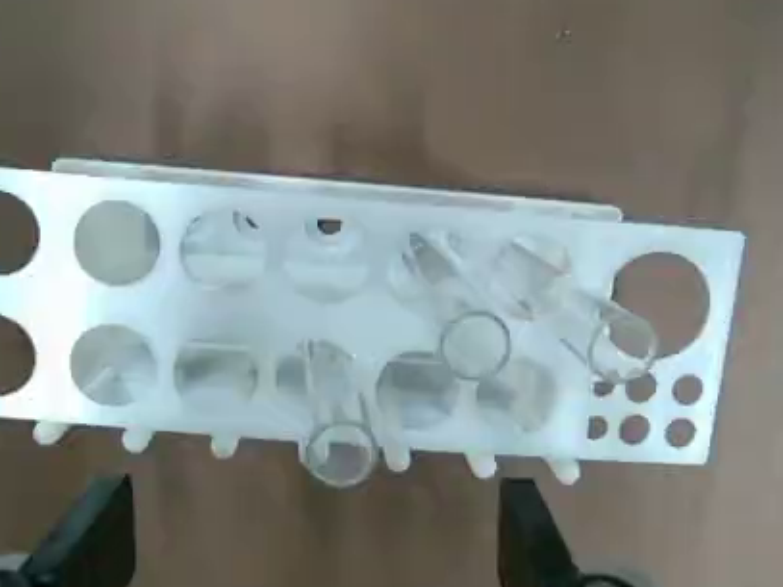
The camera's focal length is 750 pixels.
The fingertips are 150 mm off the table.
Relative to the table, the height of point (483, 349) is 150 mm.
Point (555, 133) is 0 mm above the table.
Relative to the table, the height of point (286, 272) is 98 mm.
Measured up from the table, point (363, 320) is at 98 mm.
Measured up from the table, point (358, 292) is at 98 mm.
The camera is 297 mm above the table.
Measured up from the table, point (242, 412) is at 98 mm.
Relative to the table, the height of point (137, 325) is 98 mm.
